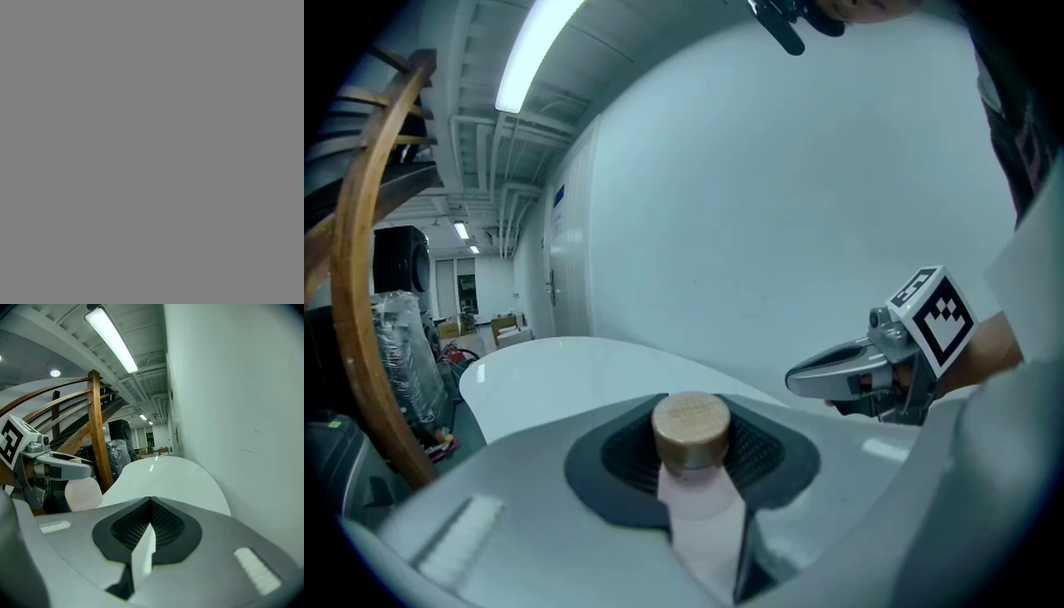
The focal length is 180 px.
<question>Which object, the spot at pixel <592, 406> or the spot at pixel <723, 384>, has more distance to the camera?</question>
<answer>The spot at pixel <723, 384>.</answer>
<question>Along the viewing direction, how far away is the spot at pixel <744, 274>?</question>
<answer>~43.0 centimetres.</answer>
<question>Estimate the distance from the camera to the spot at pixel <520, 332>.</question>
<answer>~239.9 centimetres.</answer>
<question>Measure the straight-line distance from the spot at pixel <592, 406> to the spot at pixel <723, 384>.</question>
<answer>~31.0 centimetres.</answer>
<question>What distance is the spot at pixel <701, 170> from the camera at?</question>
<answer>~44.8 centimetres.</answer>
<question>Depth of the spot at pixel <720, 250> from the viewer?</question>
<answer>~45.7 centimetres.</answer>
